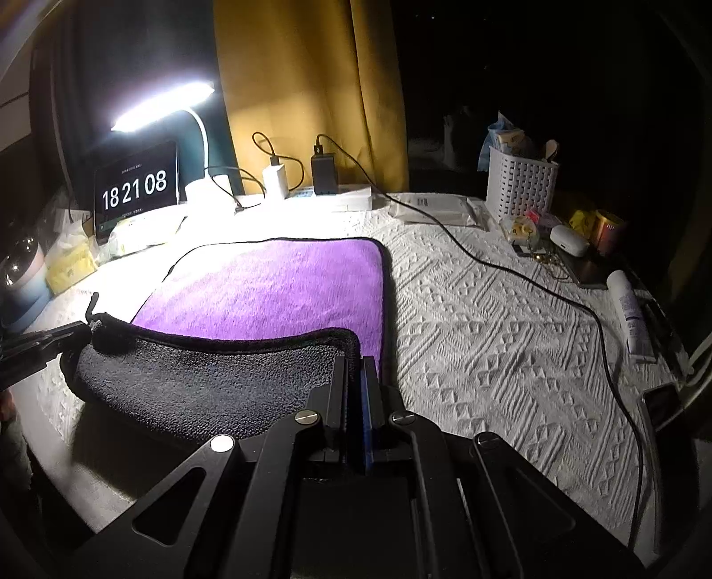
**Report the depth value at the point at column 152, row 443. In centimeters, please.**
~11.3 centimeters

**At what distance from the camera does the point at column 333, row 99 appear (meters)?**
~0.372 meters

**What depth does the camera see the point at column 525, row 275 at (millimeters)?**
~281 millimeters

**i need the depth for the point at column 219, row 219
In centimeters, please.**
~44.8 centimeters

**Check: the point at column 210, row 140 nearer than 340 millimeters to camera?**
no

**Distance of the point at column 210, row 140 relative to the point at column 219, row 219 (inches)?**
~7.0 inches

